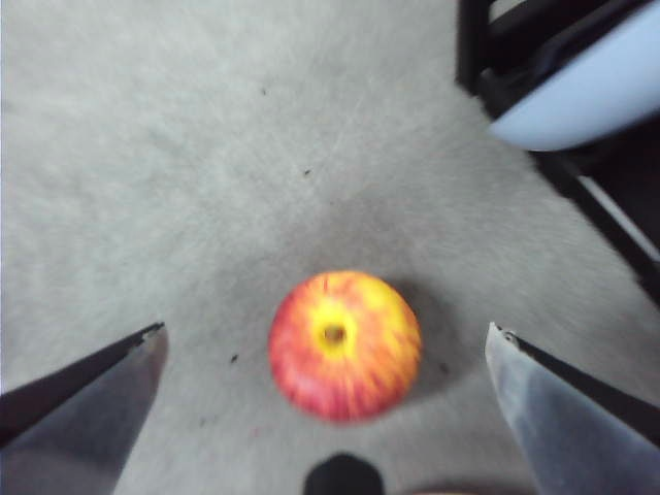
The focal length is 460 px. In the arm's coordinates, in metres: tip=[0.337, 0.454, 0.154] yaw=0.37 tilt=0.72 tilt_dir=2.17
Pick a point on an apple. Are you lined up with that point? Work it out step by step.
Apple: pixel (344, 342)
Where the gripper would land if lowered straight down: (367, 358)
Error right in the image ≈ -0.010 m
Error up in the image ≈ 0.007 m
Image right, in the arm's axes = (cos(yaw), sin(yaw)) = (cos(0.37), sin(0.37)) = (0.932, 0.362)
Image up, in the arm's axes = (-sin(yaw), cos(yaw)) = (-0.362, 0.932)
Move = error right × image right + error up × image up = -0.010 × (0.932, 0.362) + 0.007 × (-0.362, 0.932) = (-0.012, 0.003) m
New position = tip + move = (0.337, 0.454) + (-0.012, 0.003) = (0.325, 0.457) m
Length of the move = √((-0.012)² + 0.003²) = 0.012 m
Lined up (within 0.02 m)? 0.012 < 0.02, so yes
